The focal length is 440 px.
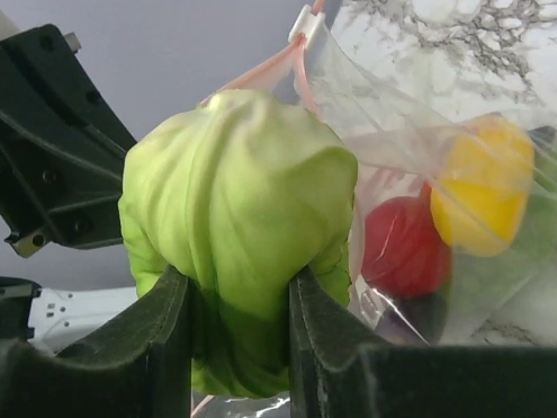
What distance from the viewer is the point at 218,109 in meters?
0.128

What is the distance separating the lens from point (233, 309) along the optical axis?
116 millimetres

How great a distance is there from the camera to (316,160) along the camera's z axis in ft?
0.395

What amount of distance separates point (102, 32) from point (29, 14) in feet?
0.306

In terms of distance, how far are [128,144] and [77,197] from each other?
37 millimetres

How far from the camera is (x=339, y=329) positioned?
0.276 ft

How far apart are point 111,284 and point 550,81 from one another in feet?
2.353

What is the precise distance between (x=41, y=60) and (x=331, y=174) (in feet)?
0.512

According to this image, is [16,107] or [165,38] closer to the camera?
[16,107]

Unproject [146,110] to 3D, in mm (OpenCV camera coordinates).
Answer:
(-208, -154, 687)

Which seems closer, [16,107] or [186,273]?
[186,273]

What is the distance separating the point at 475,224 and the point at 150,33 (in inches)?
21.04

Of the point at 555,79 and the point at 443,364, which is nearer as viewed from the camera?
the point at 443,364

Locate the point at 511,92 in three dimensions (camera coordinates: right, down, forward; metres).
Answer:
(0.215, -0.107, 0.410)

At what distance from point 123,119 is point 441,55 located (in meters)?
0.464

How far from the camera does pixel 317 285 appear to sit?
112 millimetres

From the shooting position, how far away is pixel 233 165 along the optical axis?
0.378 ft

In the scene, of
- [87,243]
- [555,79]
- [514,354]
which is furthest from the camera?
[555,79]

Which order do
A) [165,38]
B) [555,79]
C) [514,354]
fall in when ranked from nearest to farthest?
[514,354] → [555,79] → [165,38]

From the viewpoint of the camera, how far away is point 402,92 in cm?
49.9

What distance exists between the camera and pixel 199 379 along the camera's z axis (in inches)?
5.09

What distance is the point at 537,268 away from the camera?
35.8cm

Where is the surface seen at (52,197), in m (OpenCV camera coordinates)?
(-0.110, -0.005, 0.209)
